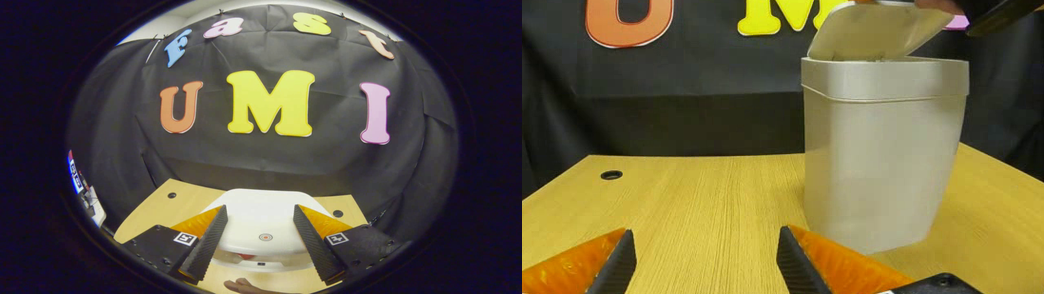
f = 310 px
### Need depth of the wooden desk at column 676, row 215 from the camera. Reply in plain English.
The depth is 50.4 cm.

### What's the depth of the white garbage bin at column 881, row 159 in this frame? Reply in plain English.
Around 32.9 cm.

### Estimate how far from the lens pixel column 758, row 169 is. Reply in plain English.
73.2 cm.

### What's the camera's distance to pixel column 555, row 128? Reply in plain English.
Estimated at 69.5 cm.

### Let me know the depth of pixel column 724, row 233. Reply in plain English.
It's roughly 46.3 cm from the lens.

